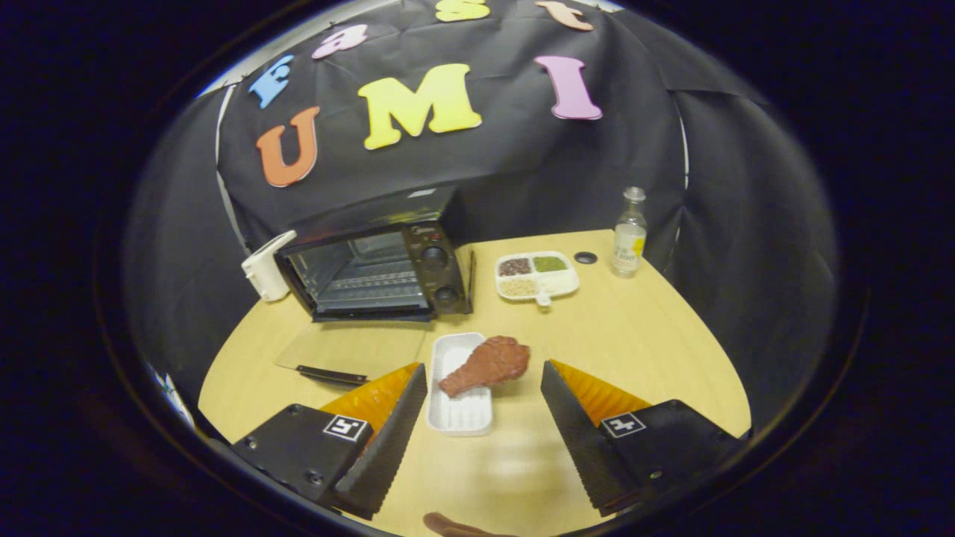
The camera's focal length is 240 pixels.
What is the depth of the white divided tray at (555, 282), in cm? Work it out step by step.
Physical span ≈ 16.2 cm
Opposite edges: (495, 278), (578, 278)
Span in pixels = 578 - 495 = 83 px
Distance = focal length × physical span / span in pixels = 240 × 16.2 / 83 = 46.8 cm
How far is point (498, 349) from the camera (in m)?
0.24
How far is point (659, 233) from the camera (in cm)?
72.3
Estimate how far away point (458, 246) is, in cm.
36.2
